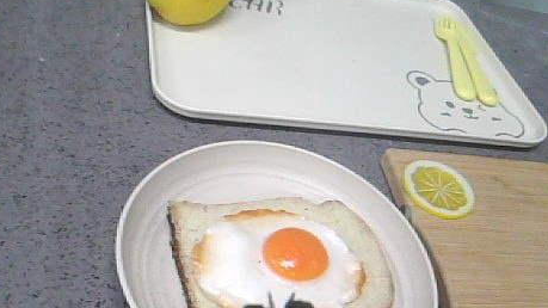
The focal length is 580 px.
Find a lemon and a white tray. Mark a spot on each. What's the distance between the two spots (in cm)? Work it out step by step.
Lemon: pixel (433, 184), depth ≈ 45.2 cm
White tray: pixel (325, 51), depth ≈ 57.1 cm
Offset across the image ≈ 15.2 cm
Depth offset = 57.1 - 45.2 = 11.9 cm
Distance = √(offset across the image² + depth offset²) = √(15.2² + 11.9²) = 19.3 cm
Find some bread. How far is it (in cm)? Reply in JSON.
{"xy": [192, 219], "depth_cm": 35.9}
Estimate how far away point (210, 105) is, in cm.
46.6
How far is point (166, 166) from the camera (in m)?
0.372
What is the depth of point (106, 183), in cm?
38.6
